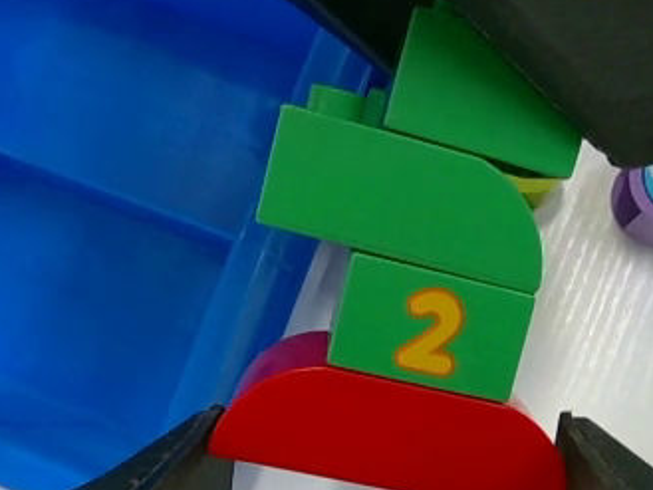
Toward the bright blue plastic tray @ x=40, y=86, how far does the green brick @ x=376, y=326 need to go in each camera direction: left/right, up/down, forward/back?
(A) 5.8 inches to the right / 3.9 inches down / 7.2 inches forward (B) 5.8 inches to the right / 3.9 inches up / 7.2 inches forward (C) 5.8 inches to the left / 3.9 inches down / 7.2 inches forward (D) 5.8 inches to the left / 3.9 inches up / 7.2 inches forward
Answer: D
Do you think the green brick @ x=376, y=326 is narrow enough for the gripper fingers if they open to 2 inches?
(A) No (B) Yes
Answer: B
